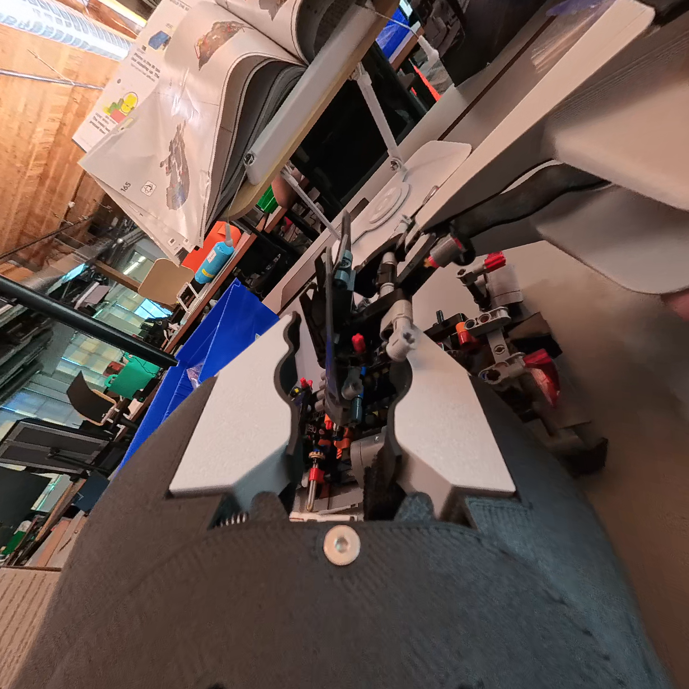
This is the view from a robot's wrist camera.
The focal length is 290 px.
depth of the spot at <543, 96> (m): 0.076
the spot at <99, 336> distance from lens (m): 0.849
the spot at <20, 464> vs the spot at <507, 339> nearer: spot at <507, 339>
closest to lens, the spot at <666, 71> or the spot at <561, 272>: spot at <666, 71>
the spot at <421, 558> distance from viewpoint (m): 0.047
